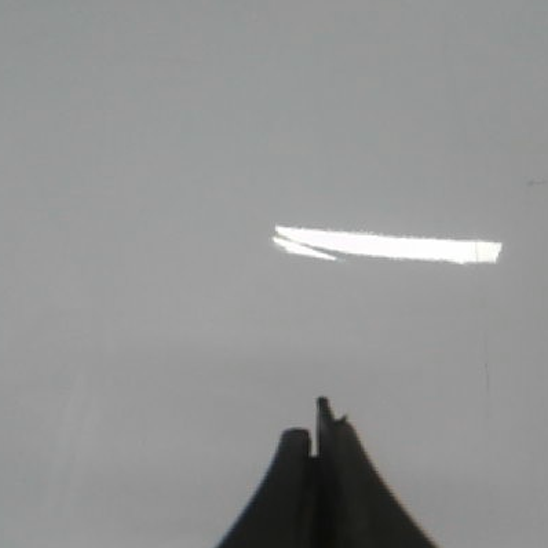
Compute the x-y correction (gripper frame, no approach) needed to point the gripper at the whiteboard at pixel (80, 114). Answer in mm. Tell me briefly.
It's 123 millimeters left and 33 millimeters up.
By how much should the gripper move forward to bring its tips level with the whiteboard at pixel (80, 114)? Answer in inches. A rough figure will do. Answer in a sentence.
Along the gripper's pointing direction, the whiteboard at pixel (80, 114) lies ahead of the fingertips by 10 inches.
